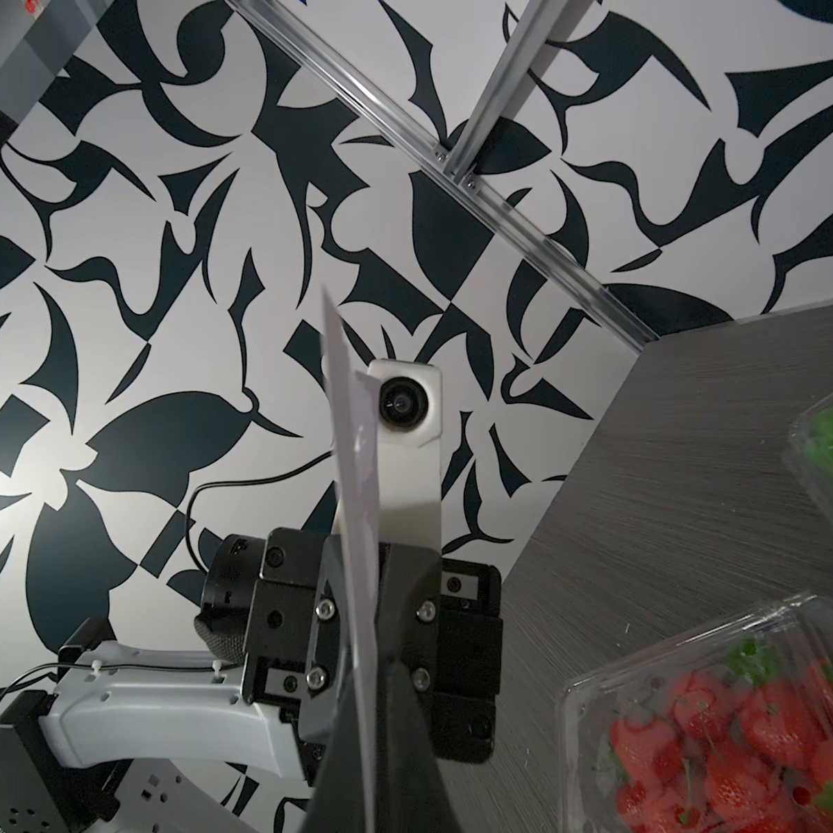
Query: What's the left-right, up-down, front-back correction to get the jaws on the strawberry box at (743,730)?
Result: 214 millimeters right; 191 millimeters down; 111 millimeters forward
